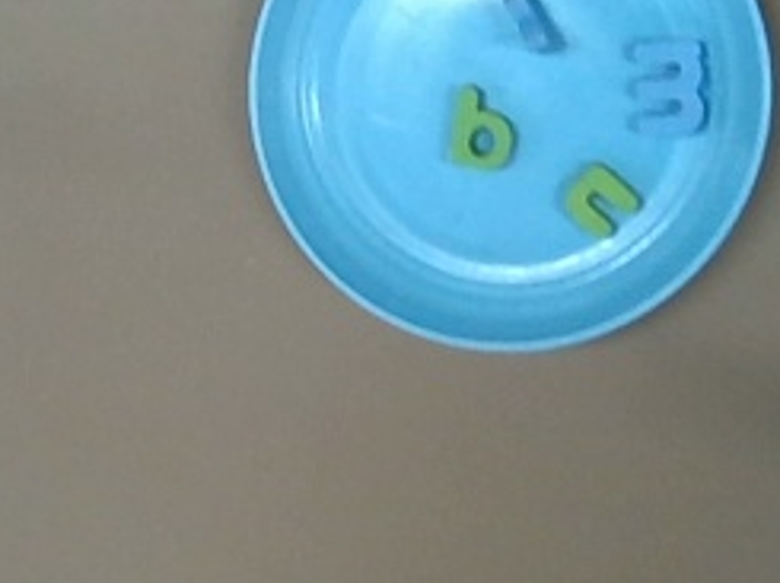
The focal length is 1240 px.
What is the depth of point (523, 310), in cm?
49.8
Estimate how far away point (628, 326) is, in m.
0.503
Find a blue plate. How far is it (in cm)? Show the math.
Location: (510, 52)
Opposite edges: (249, 90), (768, 90)
Span in the image = 768 - 249 = 519 px
Physical span ≈ 19.8 cm
Distance = focal length × physical span / span in the image = 1240 × 19.8 / 519 = 47.3 cm
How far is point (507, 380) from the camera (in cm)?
52.3
